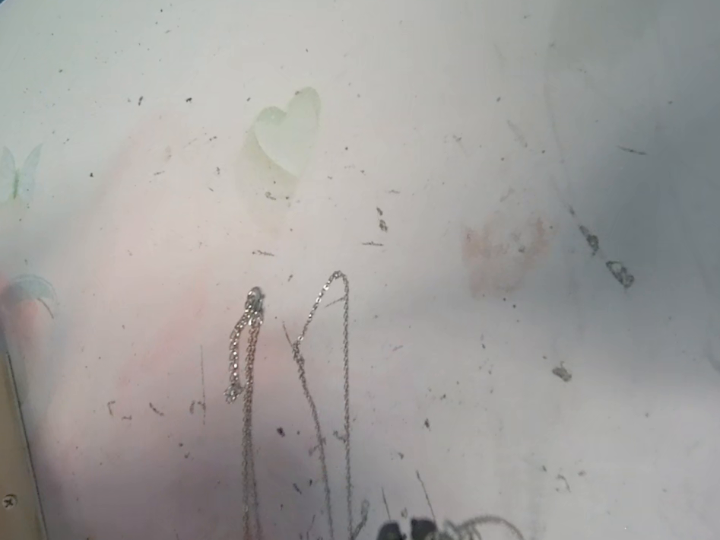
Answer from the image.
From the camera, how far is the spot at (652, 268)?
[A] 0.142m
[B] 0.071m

[A] 0.142m

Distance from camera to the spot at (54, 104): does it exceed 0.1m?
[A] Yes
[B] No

[A] Yes

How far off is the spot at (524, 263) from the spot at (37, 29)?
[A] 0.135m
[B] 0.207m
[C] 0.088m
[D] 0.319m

[D] 0.319m

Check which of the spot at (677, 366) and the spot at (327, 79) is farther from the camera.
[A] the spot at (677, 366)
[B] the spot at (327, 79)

[B] the spot at (327, 79)

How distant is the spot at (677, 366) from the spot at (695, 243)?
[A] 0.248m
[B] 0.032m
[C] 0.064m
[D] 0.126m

[B] 0.032m

